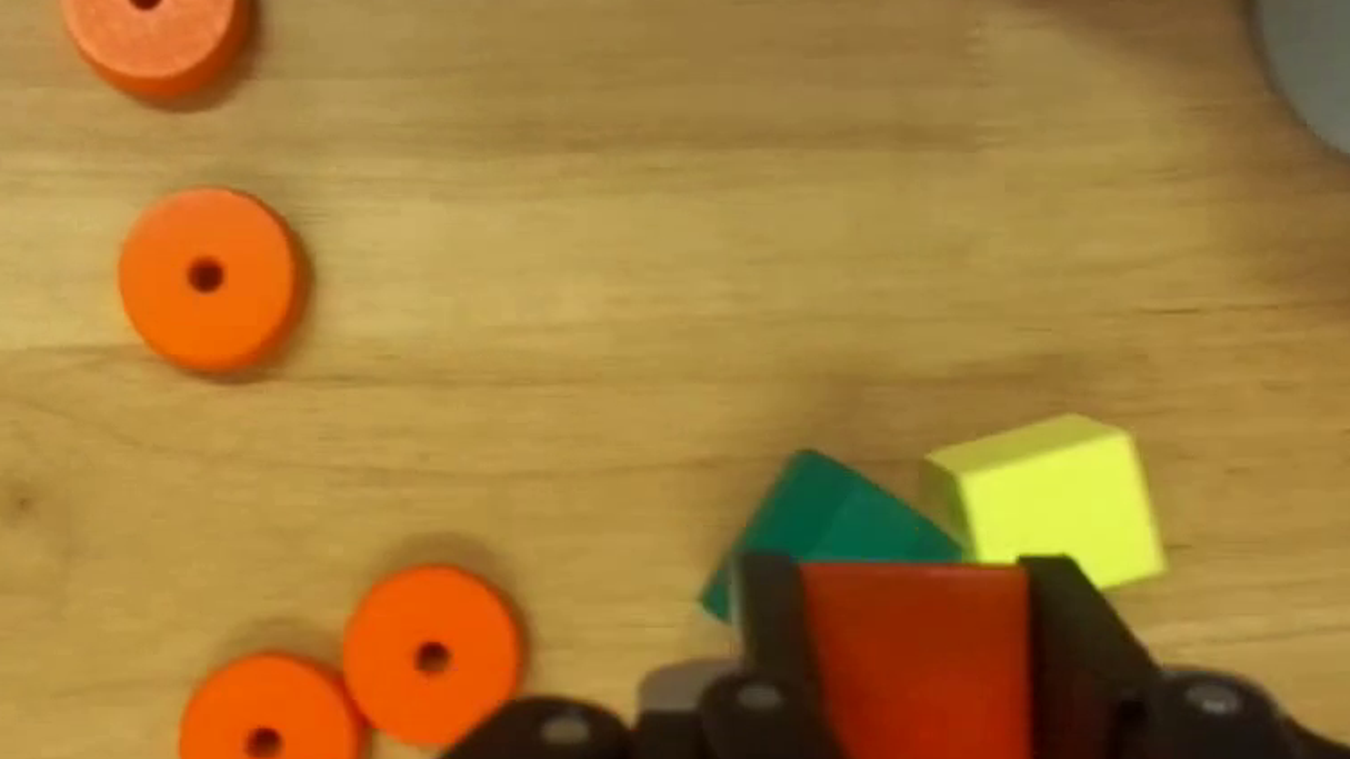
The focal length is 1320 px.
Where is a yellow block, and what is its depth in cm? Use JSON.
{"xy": [1030, 490], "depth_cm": 25.3}
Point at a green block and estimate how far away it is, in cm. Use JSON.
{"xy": [831, 517], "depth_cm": 24.1}
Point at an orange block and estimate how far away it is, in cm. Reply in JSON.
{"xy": [919, 625], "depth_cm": 16.0}
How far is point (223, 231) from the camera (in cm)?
26.6
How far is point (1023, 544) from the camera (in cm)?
25.3
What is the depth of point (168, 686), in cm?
27.7
